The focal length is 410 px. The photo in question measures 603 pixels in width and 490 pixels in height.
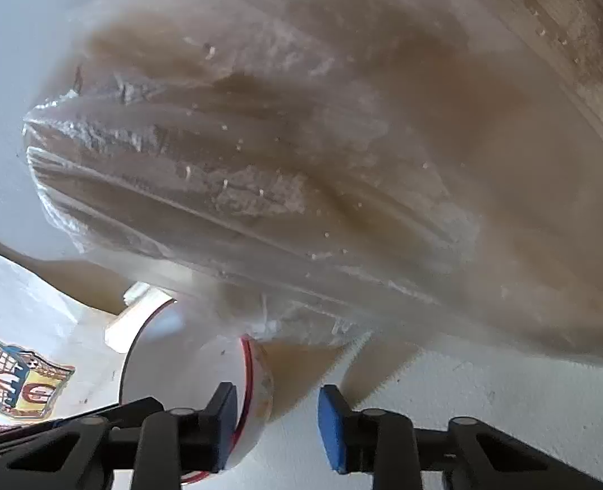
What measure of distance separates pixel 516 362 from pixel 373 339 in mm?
60

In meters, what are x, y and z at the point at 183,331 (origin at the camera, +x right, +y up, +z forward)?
(-0.054, -0.040, 0.184)

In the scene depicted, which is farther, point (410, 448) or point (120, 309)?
point (120, 309)

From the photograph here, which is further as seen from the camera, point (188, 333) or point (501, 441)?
point (188, 333)

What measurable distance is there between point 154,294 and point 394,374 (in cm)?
14.2

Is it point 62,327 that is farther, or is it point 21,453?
point 62,327

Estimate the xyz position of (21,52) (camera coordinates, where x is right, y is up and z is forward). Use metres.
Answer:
(-0.122, 0.092, 0.141)

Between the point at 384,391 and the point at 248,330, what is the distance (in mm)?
60

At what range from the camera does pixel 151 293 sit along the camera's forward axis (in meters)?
0.23

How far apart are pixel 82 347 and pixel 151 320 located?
0.349 feet

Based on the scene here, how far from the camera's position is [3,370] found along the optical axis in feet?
0.75

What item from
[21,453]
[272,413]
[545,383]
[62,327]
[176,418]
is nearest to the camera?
[21,453]

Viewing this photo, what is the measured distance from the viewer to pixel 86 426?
0.08 m

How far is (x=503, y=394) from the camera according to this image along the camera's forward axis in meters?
0.13

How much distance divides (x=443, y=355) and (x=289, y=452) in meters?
0.08

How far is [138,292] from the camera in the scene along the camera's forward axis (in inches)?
9.38

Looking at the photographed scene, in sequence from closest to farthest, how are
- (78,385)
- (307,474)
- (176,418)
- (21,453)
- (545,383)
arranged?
(21,453)
(176,418)
(545,383)
(307,474)
(78,385)

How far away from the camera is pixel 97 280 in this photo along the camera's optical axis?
23.2cm

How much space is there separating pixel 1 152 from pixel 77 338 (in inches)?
5.34

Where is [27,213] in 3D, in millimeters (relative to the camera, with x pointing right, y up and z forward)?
(-145, 21, 186)

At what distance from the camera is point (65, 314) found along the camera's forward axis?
0.749 feet

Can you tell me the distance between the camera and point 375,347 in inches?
6.52

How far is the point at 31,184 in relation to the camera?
0.589 ft
